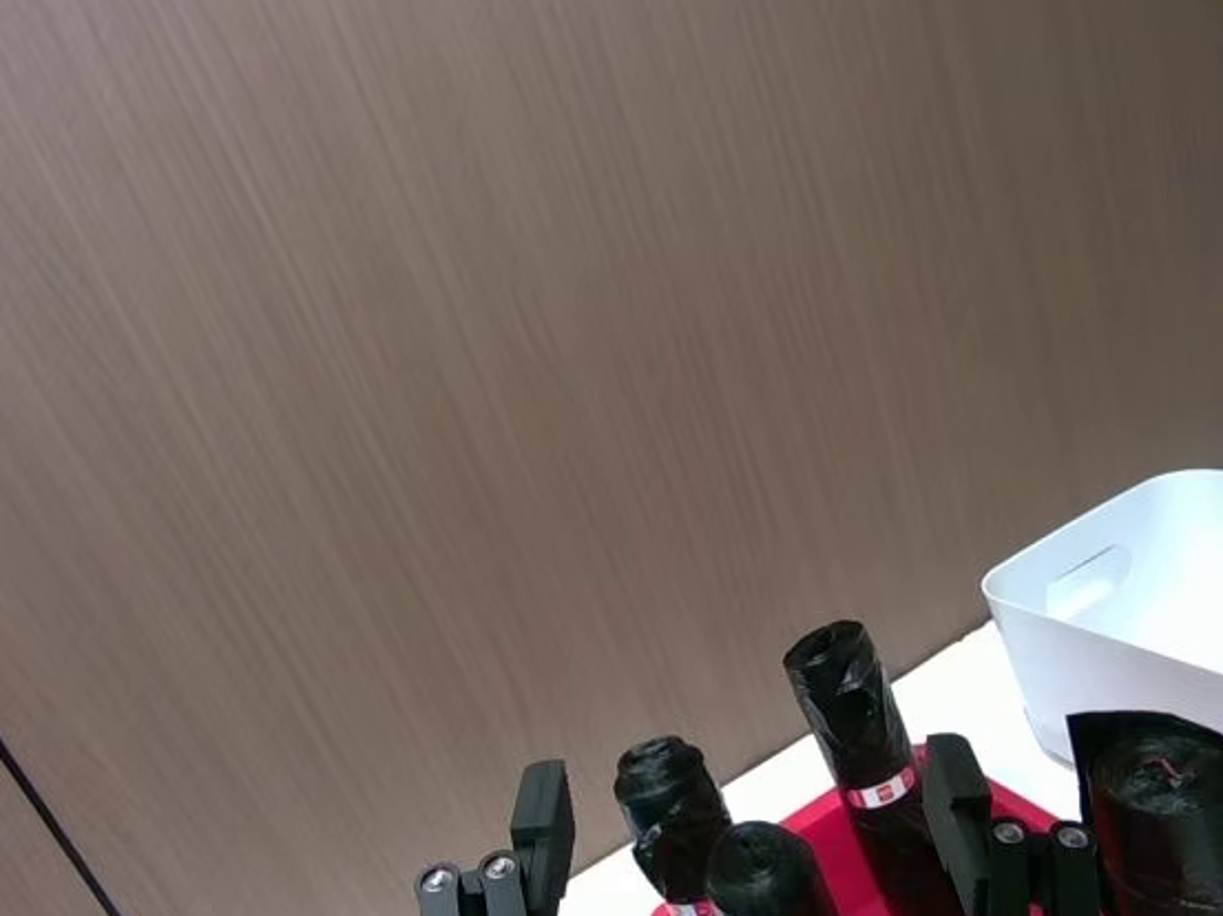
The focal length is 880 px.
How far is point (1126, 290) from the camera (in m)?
0.720
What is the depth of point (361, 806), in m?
0.507
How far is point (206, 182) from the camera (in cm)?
43.7
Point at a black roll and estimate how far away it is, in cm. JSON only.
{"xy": [775, 901], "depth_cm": 27.5}
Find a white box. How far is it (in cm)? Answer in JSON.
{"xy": [1206, 580], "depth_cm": 58.1}
